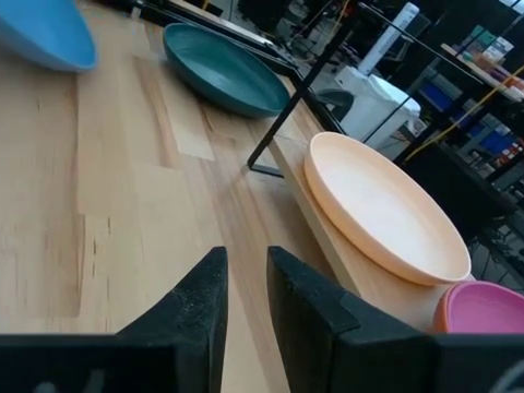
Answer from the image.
Question: Relative to the gripper, how far over to the left or right is the black post at 346,26?
Answer: About 9.6 centimetres right, I think.

Question: The orange plate at 380,209: still ahead of the fingertips after they advance 11 centimetres in the direction they face? (yes/no)
Answer: yes

Question: Along the direction of approach, how far does the black post at 346,26 lie ahead of the tips?
Answer: Approx. 23.0 centimetres.

